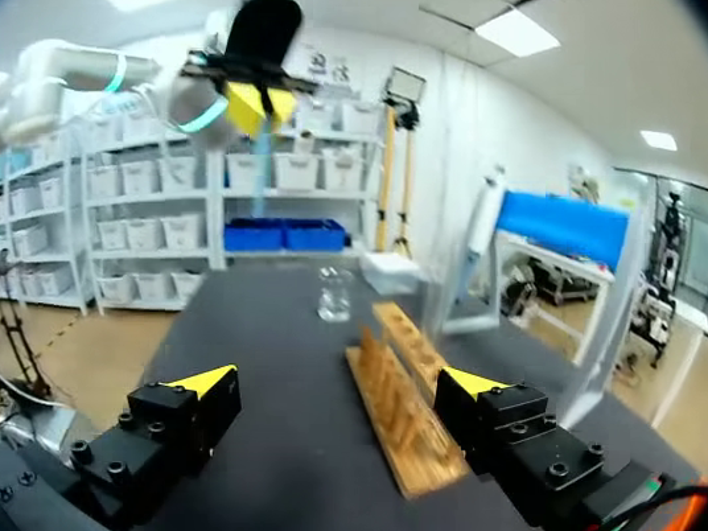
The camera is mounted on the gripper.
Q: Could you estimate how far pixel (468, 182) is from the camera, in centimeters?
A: about 271.7 centimeters
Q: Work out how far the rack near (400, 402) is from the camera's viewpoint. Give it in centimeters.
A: about 23.5 centimeters
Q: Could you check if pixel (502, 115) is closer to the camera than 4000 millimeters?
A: yes
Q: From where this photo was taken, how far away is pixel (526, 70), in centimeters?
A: about 211.0 centimeters
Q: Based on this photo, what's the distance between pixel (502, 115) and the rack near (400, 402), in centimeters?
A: about 348.8 centimeters
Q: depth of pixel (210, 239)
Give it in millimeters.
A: about 1742 millimeters
